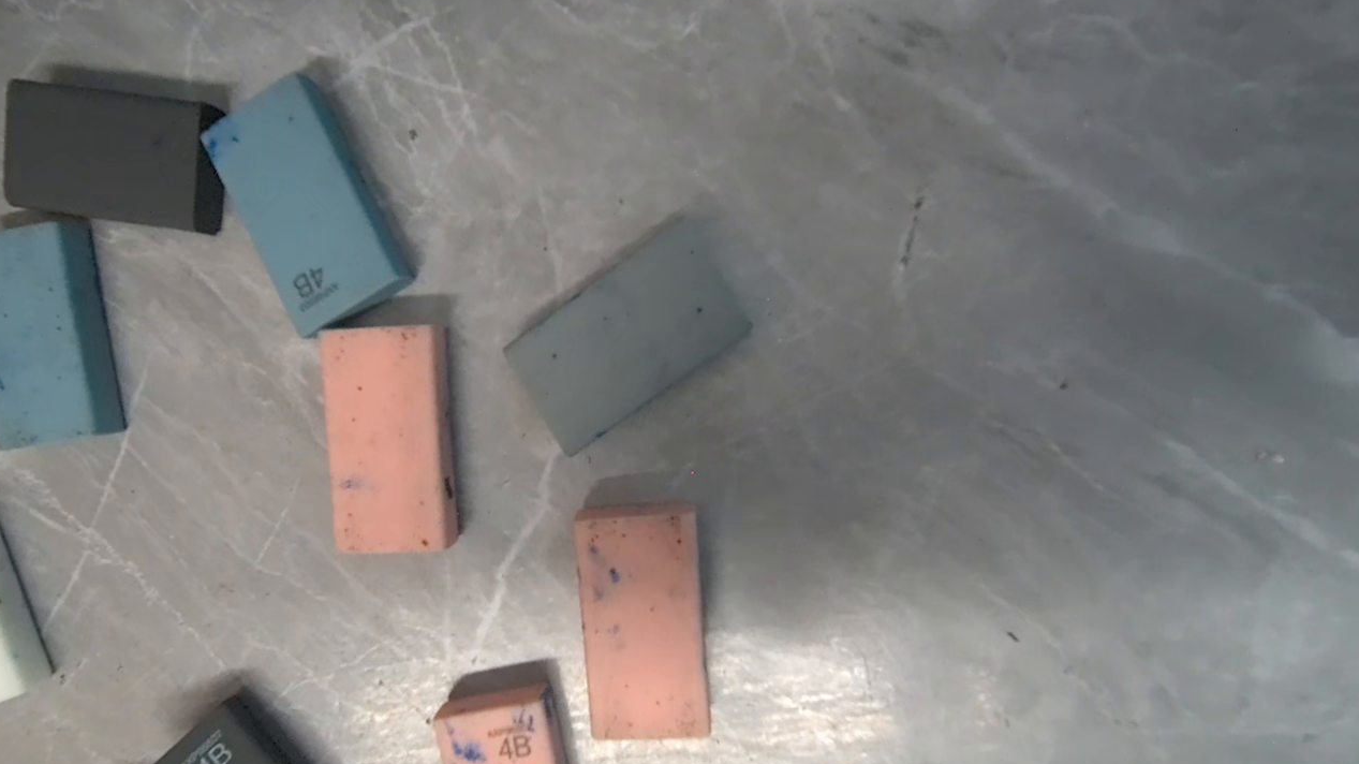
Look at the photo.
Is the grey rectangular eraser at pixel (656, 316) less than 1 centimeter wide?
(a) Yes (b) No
(b) No
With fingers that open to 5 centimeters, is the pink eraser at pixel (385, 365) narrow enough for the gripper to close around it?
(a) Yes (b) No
(a) Yes
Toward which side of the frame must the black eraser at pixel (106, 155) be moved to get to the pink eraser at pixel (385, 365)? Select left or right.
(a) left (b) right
(b) right
